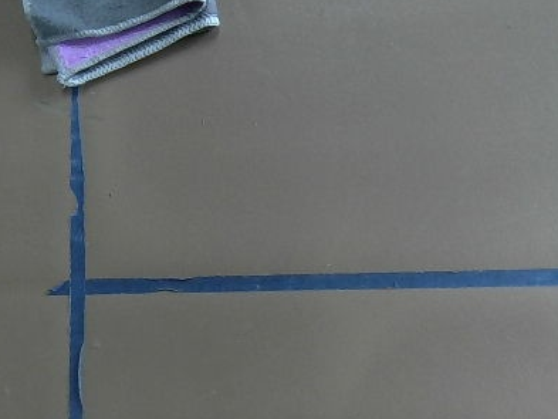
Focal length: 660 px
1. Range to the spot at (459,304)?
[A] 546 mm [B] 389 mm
[B] 389 mm
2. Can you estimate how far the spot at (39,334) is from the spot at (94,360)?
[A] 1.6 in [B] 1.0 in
[A] 1.6 in
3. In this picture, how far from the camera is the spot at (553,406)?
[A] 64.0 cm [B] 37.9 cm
[B] 37.9 cm
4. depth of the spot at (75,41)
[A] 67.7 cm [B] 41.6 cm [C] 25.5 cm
[B] 41.6 cm
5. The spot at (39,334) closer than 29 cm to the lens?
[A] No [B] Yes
[A] No
